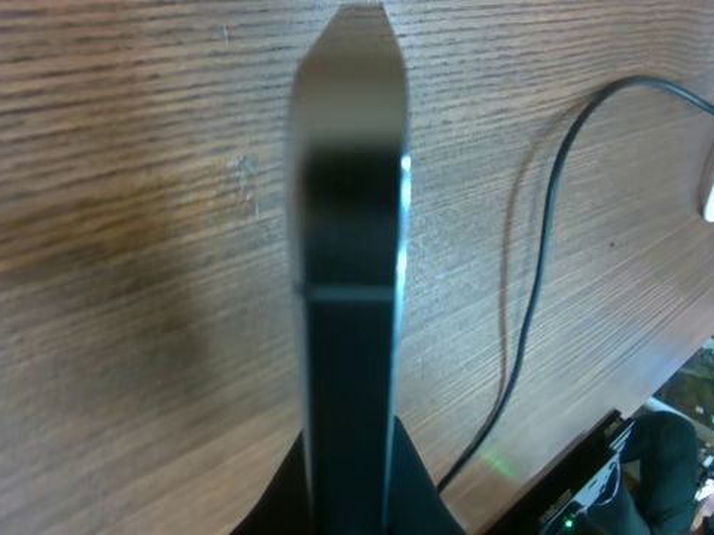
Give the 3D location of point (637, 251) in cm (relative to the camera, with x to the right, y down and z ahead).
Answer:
(19.8, -1.1, 33.9)

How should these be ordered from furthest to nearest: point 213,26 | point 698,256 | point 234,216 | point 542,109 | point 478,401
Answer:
1. point 698,256
2. point 478,401
3. point 542,109
4. point 234,216
5. point 213,26

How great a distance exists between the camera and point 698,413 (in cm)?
189.5

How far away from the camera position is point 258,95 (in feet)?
0.396

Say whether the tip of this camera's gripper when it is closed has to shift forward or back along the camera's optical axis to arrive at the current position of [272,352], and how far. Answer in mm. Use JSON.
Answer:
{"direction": "forward", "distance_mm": 64}

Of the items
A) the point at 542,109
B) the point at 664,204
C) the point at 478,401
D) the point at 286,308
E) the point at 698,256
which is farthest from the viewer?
the point at 698,256

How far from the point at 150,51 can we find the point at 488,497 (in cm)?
36.6

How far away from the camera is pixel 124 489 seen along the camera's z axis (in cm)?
14.4

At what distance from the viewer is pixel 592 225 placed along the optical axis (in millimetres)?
274

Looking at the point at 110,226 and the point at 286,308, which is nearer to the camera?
the point at 110,226

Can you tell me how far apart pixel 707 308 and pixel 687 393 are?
5.867 feet

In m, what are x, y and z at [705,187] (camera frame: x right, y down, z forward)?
(0.276, -0.063, 0.379)

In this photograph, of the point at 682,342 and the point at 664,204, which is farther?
the point at 682,342

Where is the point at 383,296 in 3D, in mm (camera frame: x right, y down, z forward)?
(2, 3, 46)

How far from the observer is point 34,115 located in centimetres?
9.4

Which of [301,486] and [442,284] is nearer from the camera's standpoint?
[301,486]

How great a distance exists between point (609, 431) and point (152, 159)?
0.513 m

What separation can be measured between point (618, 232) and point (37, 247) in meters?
0.307

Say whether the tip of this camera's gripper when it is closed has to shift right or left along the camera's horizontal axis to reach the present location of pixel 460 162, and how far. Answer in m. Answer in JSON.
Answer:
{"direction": "right", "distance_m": 0.040}

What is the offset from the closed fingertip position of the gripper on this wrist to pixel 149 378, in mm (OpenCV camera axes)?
(-57, -3, 39)

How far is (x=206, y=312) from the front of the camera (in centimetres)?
13.7

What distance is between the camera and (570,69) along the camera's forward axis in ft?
0.655

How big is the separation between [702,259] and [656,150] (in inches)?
9.53

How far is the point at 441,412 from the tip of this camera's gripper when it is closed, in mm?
169

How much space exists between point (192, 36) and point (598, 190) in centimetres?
22.9

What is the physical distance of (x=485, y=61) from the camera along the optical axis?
16.7cm

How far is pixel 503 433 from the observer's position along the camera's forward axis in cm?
32.2
